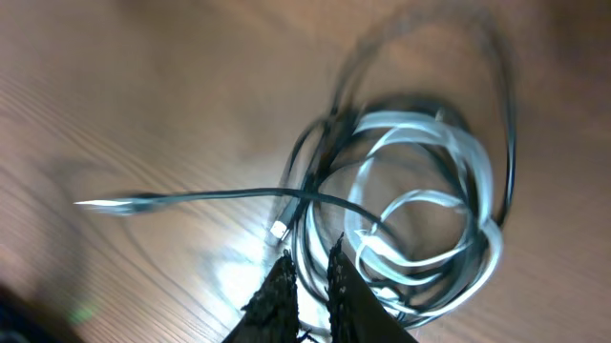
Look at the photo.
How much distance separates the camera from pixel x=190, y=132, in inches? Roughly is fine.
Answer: 11
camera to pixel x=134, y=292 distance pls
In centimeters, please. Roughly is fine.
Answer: 31
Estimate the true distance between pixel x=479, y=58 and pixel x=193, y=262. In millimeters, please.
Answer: 290
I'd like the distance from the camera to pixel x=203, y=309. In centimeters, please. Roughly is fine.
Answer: 28
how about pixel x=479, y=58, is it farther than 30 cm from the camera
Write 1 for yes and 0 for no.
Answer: 0
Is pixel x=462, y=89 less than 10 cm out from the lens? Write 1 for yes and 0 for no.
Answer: 0
